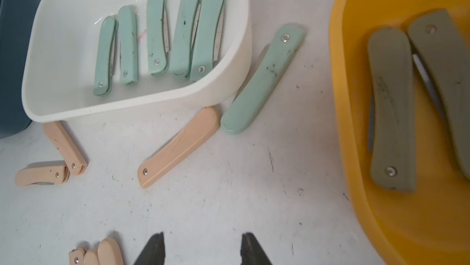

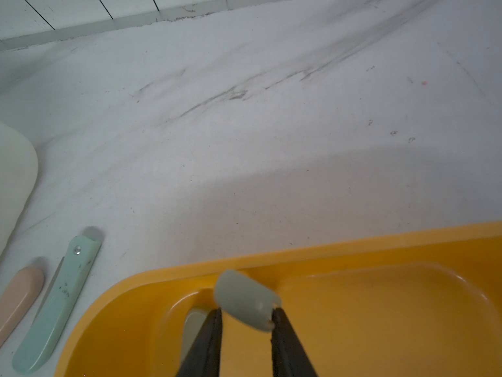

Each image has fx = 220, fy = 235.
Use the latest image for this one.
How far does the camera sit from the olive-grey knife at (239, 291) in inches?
3.3 inches.
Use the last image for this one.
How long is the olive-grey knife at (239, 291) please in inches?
1.0 inches.
